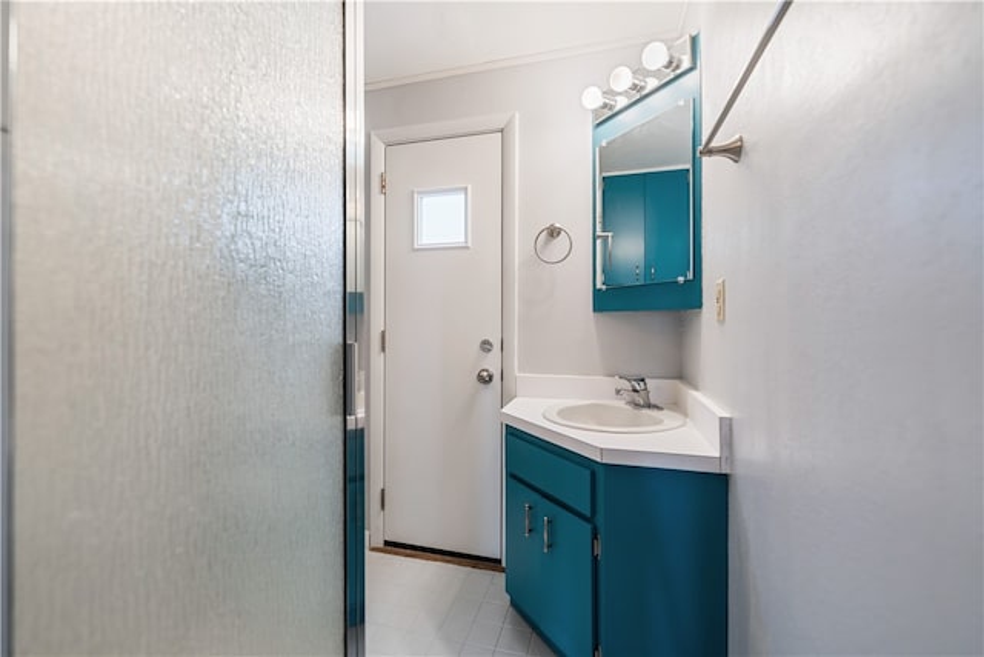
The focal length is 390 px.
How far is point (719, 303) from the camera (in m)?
1.06
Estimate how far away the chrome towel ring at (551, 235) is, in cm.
172.8
